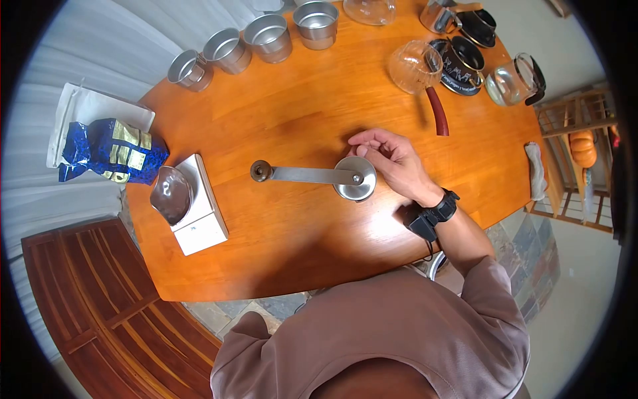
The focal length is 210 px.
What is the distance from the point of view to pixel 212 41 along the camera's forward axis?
0.279 m

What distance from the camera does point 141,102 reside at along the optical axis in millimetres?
380

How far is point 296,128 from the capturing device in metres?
0.350

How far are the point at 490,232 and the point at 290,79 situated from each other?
4.681 feet

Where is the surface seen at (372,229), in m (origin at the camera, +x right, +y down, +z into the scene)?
(0.102, 0.063, 0.345)

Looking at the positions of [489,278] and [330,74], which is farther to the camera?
[330,74]

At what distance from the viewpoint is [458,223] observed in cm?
26.5

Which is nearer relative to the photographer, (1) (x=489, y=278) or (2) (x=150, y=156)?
(1) (x=489, y=278)

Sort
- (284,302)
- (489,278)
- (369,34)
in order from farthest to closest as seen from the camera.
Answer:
(284,302) > (369,34) > (489,278)

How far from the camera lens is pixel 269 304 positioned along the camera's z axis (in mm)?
1154

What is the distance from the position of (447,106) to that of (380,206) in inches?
9.75

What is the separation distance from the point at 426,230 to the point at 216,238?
0.376 meters

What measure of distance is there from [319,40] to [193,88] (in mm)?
275

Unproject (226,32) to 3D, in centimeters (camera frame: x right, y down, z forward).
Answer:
(-16.4, -30.3, 27.0)

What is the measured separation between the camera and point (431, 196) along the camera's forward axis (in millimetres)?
265

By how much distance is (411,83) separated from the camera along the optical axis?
28.1 cm

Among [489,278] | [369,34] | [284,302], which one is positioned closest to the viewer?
[489,278]

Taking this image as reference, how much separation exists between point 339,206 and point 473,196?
0.276 metres

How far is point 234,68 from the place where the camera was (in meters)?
0.339

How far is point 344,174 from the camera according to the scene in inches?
9.10

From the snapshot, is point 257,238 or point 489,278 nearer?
point 489,278

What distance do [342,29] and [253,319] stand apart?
59.2cm

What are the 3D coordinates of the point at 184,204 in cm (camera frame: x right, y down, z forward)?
(-25.3, 2.1, 34.2)
